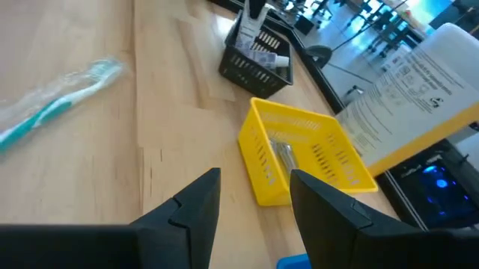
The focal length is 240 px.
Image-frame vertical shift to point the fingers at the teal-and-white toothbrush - Up
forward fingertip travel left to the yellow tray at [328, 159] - 21 cm
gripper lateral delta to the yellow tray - Right: 11 cm
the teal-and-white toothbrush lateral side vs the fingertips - Left
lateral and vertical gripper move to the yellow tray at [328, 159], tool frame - Right: 11 cm and down: 9 cm
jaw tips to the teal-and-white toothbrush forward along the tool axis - 16 cm
